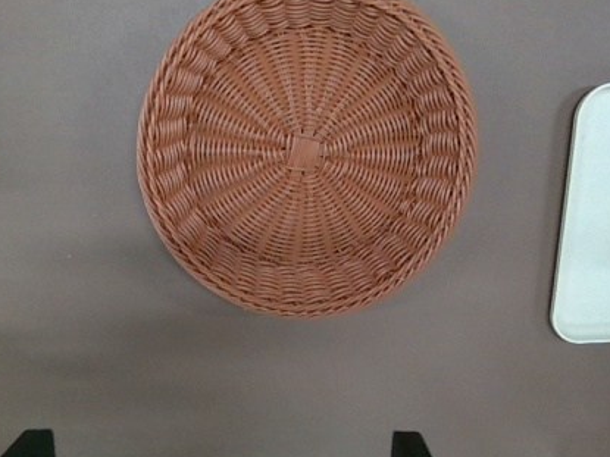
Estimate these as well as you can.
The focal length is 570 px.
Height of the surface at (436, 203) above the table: 5 centimeters
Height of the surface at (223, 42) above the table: 3 centimeters
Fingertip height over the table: 40 centimeters
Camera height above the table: 55 centimeters
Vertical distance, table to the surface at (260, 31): 2 centimeters
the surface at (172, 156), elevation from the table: 3 centimeters
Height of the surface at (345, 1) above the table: 5 centimeters
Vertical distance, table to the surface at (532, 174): 0 centimeters
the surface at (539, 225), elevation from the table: 0 centimeters
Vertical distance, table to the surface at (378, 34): 3 centimeters
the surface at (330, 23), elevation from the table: 2 centimeters
